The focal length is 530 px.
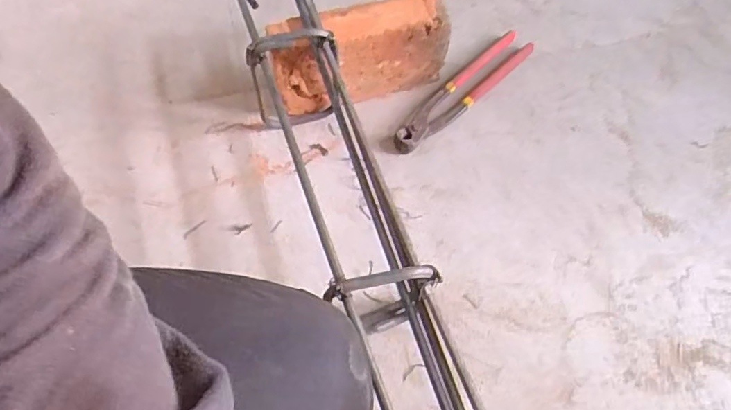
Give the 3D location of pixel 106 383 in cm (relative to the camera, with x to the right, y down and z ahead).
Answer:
(-9.7, 6.7, 19.9)

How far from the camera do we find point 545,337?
494mm

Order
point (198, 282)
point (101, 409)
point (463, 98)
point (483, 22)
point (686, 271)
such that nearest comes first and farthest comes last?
1. point (101, 409)
2. point (198, 282)
3. point (686, 271)
4. point (463, 98)
5. point (483, 22)

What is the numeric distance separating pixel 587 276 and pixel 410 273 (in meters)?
0.226

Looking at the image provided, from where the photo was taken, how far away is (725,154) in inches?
22.90

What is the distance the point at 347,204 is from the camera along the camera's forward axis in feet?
1.836

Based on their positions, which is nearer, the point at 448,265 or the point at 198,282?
the point at 198,282

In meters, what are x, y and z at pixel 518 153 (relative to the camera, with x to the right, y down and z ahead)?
(0.169, -0.057, 0.590)

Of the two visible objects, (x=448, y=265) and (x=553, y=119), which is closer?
(x=448, y=265)

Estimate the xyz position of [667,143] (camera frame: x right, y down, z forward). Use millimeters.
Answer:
(334, -68, 590)

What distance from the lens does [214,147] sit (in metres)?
0.589

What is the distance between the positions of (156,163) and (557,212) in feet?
1.424

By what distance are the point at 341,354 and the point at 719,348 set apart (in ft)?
1.251

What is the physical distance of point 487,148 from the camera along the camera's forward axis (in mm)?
595

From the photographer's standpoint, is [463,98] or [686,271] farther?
[463,98]

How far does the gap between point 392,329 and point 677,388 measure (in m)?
0.256

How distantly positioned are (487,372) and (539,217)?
17.1 cm

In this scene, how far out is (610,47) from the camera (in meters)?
0.653

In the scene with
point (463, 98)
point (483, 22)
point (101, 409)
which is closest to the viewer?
point (101, 409)

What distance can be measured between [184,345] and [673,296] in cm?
45.8

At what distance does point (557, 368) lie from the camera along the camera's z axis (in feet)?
1.575

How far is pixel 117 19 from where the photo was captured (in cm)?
67.5

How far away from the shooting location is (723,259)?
52.7cm
